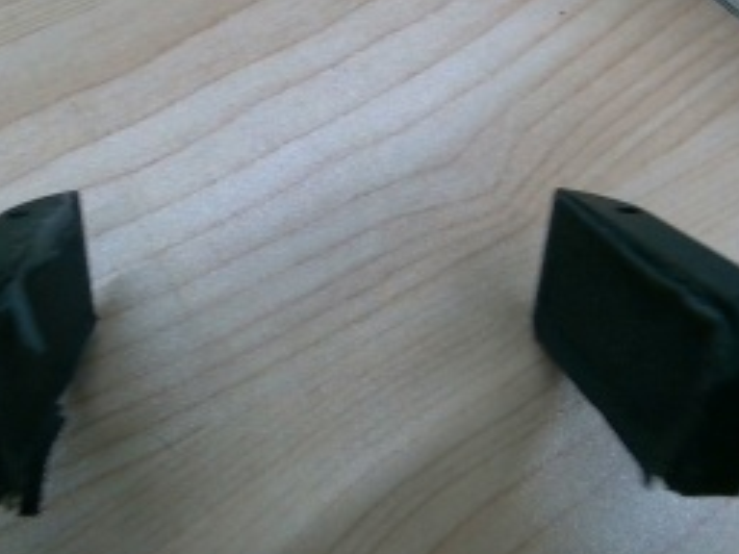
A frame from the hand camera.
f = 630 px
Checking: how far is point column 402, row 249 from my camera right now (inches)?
4.4 in
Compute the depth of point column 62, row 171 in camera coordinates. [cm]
10.9 cm
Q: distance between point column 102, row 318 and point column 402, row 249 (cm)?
5.3 cm
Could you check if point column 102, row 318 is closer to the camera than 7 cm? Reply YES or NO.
NO
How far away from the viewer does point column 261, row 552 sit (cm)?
9.2 cm
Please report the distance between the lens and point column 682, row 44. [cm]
13.9 cm
